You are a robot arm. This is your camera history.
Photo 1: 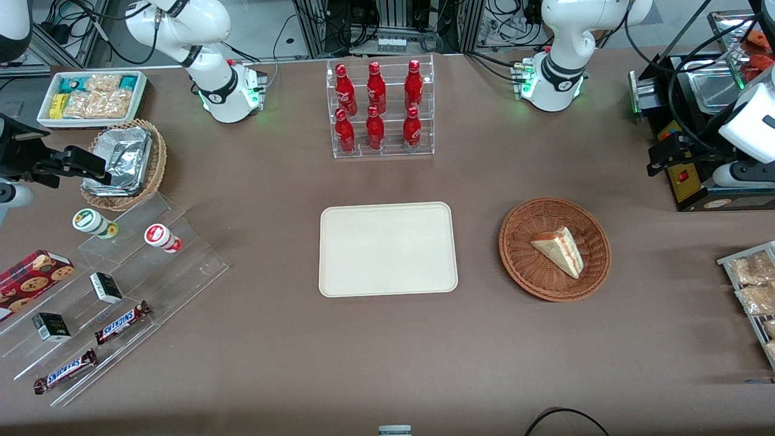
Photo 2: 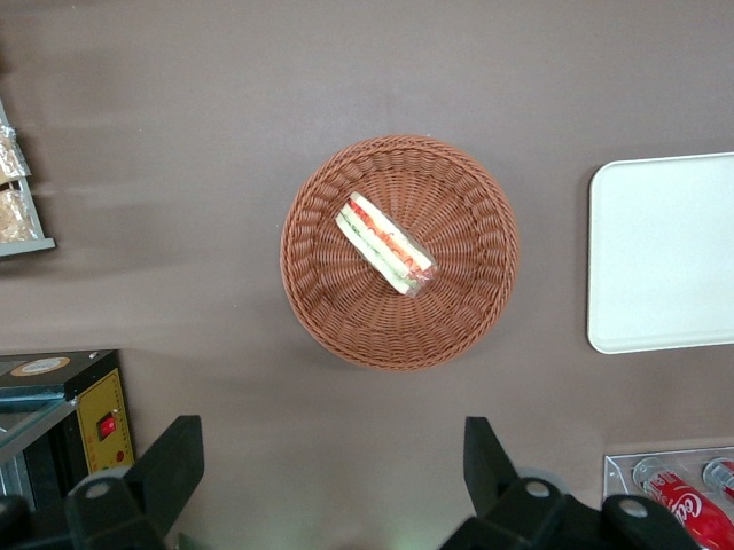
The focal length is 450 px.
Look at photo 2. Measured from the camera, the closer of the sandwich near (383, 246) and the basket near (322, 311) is the sandwich.
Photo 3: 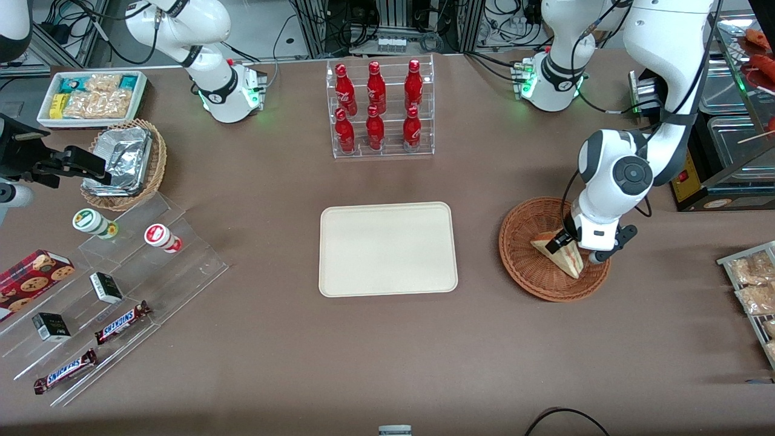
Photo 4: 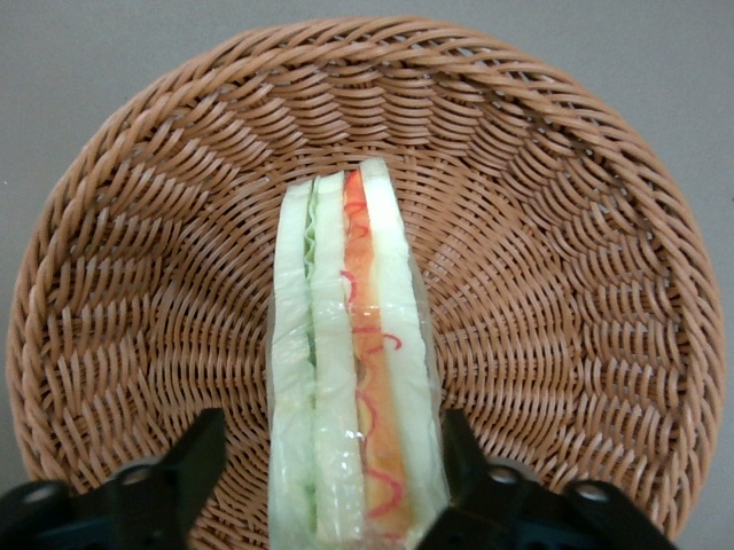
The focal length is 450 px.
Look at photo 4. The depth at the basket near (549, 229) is 20.9 cm.
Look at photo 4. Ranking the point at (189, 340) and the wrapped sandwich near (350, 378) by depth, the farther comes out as the point at (189, 340).
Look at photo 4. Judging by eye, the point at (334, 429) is 12.3 cm from the camera.
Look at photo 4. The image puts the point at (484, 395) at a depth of 22.5 cm.
